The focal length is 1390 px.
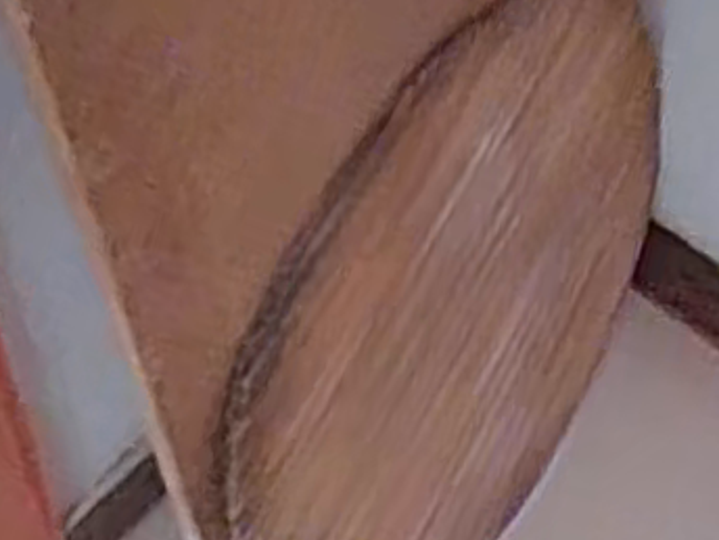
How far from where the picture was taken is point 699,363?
1.384 meters

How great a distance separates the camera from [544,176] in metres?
1.075

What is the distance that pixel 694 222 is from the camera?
1.421m

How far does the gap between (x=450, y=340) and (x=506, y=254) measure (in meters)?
0.084

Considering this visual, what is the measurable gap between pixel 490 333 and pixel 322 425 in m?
0.208

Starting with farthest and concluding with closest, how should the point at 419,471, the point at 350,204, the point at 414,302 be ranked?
the point at 419,471
the point at 414,302
the point at 350,204

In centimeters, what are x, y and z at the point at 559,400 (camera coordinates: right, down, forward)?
(18.8, 12.3, 129.9)

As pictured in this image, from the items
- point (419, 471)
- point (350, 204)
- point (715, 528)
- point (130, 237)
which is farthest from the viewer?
point (715, 528)

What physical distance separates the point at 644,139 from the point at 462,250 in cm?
28.8

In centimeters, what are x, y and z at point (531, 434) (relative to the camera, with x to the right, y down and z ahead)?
(16.0, 15.2, 127.7)

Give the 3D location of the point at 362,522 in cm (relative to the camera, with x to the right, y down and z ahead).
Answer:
(0.2, 19.4, 106.5)

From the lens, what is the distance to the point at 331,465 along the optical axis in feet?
3.267

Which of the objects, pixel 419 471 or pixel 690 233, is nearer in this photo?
pixel 419 471

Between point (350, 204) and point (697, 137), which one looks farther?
point (697, 137)

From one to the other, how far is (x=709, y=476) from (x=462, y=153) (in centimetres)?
52.5

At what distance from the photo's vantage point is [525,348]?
3.888ft

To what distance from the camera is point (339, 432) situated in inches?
38.69

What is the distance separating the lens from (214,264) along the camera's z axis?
80.3 centimetres

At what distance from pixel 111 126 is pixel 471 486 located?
63.3 cm

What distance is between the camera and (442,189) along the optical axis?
958 millimetres

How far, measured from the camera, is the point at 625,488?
1290 mm

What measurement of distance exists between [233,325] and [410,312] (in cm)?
18.2

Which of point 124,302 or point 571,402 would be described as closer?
point 124,302
